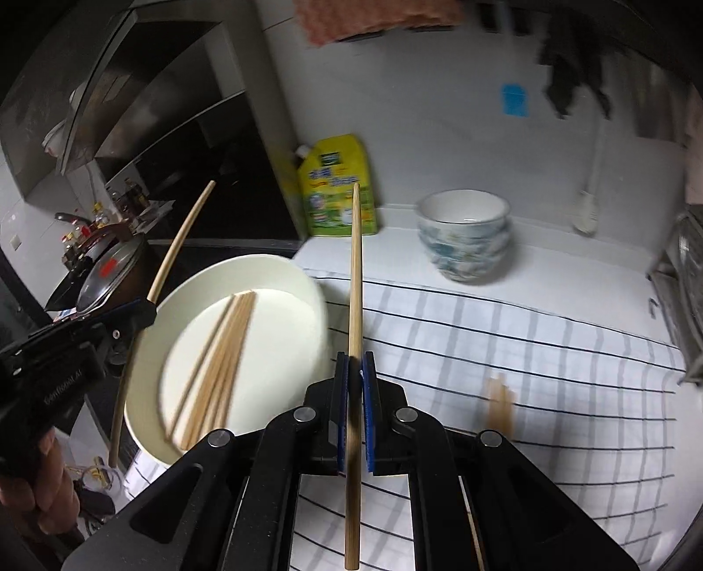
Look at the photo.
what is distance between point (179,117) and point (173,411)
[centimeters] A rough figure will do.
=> 50 centimeters
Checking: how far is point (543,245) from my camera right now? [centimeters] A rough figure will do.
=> 35 centimeters
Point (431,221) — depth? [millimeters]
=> 287 millimeters
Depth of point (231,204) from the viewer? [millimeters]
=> 476 millimeters
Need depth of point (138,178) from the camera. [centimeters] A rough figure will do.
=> 53 centimeters
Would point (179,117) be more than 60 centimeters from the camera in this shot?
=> no
